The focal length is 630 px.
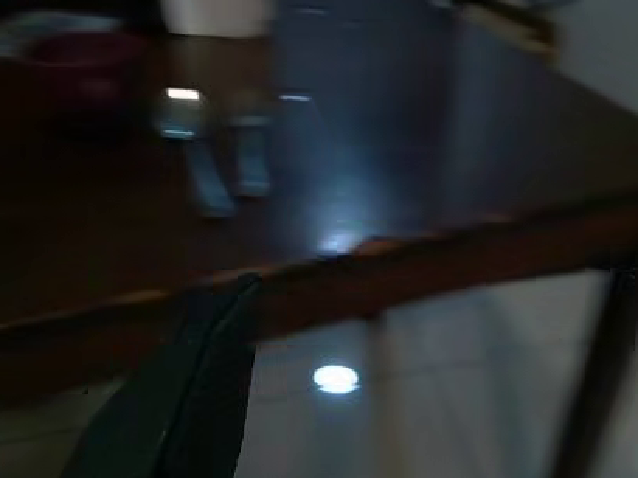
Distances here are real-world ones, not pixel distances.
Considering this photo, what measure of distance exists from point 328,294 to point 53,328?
0.153 metres

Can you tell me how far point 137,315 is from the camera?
0.357 m

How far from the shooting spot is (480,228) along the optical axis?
1.369 feet

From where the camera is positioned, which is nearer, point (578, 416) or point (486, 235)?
point (486, 235)

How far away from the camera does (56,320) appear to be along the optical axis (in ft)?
1.131

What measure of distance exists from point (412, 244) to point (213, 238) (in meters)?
0.126

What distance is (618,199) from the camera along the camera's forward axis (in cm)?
45.1

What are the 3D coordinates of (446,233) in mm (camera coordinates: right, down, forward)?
(84, -4, 409)

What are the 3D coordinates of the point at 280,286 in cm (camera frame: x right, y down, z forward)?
(-2.2, 2.8, 38.0)

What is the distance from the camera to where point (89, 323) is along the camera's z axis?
35.1 centimetres

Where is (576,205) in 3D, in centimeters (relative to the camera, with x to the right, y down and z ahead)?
(18.7, -2.4, 44.0)

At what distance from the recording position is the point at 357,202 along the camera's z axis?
44.5cm

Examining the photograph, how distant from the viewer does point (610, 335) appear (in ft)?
1.867

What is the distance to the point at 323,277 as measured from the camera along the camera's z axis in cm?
38.8

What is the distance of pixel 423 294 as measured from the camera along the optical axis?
42.5cm

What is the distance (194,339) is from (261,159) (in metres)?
0.411

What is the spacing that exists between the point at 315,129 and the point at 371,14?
40.3 centimetres

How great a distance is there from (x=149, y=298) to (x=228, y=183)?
129 mm
